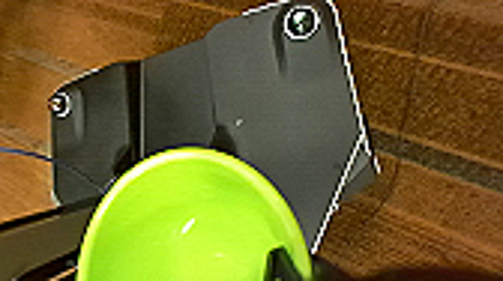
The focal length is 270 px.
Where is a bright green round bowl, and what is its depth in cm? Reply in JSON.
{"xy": [193, 219], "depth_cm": 17.0}
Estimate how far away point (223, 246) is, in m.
0.164
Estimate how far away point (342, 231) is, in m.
0.678
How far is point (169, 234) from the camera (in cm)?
16.7
